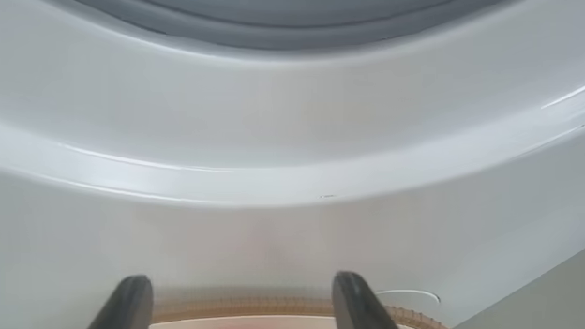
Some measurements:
1. Which of the surface at (504, 85) and the surface at (144, 29) is at the front, depth-wise?
the surface at (144, 29)
2. What's the distance to the surface at (126, 48) from the camera position, in centimeters?
16.8 cm
3. How far is the surface at (57, 285) to the surface at (144, 29), in centimeters?
17.0 cm
4. I want to know how far the surface at (217, 82) is from the camera. In centimeters, please.
18.7 cm
5. Which is closer to the camera if you compare the surface at (104, 277) and the surface at (549, 24)?
the surface at (549, 24)
